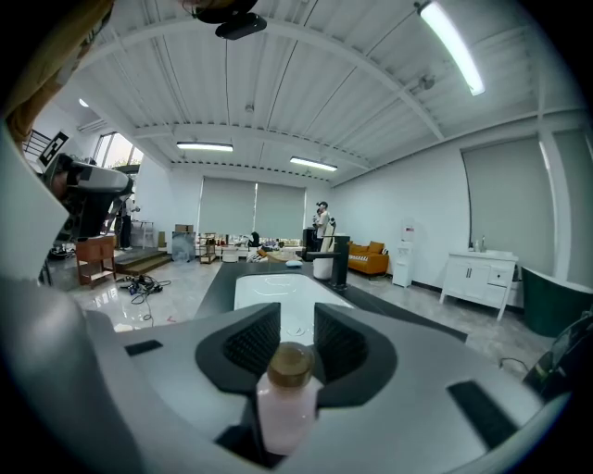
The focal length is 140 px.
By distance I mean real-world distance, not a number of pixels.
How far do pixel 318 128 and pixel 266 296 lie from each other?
2770mm

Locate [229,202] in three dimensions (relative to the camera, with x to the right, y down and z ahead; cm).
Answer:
(-211.3, -97.5, 398.2)

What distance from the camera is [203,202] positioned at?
370.7 centimetres

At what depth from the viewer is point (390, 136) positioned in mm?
2021

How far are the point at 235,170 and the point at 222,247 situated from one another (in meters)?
2.333

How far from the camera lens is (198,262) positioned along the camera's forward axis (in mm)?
3199

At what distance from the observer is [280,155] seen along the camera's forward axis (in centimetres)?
324.6

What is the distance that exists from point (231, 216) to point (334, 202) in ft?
11.400

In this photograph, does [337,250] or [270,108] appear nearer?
[337,250]

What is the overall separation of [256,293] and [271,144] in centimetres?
321.9

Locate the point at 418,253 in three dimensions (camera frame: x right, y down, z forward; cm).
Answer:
(230.1, 37.3, 213.7)

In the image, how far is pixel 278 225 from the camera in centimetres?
448.1

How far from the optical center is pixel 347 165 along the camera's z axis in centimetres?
348.3

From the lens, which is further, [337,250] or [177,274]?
[177,274]

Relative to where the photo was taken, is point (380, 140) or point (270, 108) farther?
point (380, 140)

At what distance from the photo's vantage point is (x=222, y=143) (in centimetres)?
220.7

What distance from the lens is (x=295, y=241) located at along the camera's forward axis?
15.331 feet

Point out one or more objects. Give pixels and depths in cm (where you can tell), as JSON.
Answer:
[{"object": "cap", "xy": [290, 364]}, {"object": "bottle", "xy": [281, 412]}, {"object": "table", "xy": [372, 302], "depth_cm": 33.4}, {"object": "white basin", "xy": [278, 292], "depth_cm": 43.2}]
